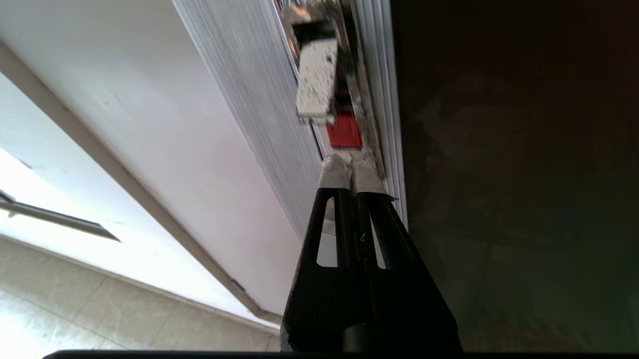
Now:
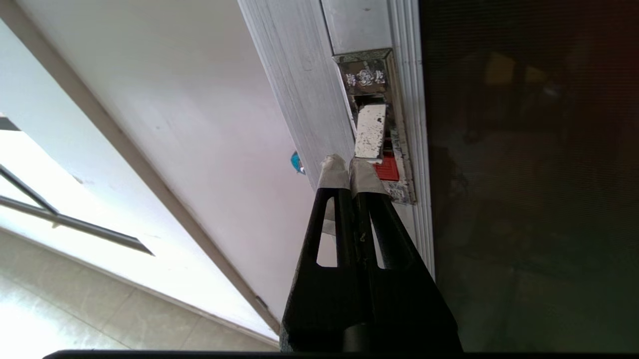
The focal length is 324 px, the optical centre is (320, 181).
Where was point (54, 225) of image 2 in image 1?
[10, 214]
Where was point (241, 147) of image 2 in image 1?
[201, 123]
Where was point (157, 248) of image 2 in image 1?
[123, 234]
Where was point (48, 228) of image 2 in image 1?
[5, 217]
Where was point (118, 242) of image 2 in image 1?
[82, 229]
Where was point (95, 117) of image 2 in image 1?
[32, 92]
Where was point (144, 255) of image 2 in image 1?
[110, 241]
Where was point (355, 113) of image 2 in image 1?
[296, 52]
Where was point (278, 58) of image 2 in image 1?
out of view
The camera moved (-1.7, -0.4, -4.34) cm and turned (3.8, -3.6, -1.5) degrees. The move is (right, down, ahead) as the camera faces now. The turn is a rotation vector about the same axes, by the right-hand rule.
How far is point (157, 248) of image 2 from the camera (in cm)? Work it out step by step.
In image 1: (123, 234)
Lens distortion: small
Corrected for the turn = (123, 234) rotated by (-3.8, 3.6, 1.5) degrees = (146, 249)
Parallax in x = 146 - 157 = -11 px
Pixels from centre = 146 - 320 = -174 px
Depth = (focal length * move right - pixels from centre * move ahead) / parallax = (324 * (-1.7) - (-174) * (-4.34)) / (-11) = (-550.8 - 755.16) / (-11) = -1305.96 / (-11) = 118.7 cm
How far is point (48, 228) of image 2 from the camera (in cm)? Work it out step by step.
In image 1: (5, 217)
Lens distortion: small
Corrected for the turn = (5, 217) rotated by (-3.8, 3.6, 1.5) degrees = (39, 229)
Parallax in x = 39 - 48 = -9 px, too small to triangulate
Estimated depth ~ 201.5 cm
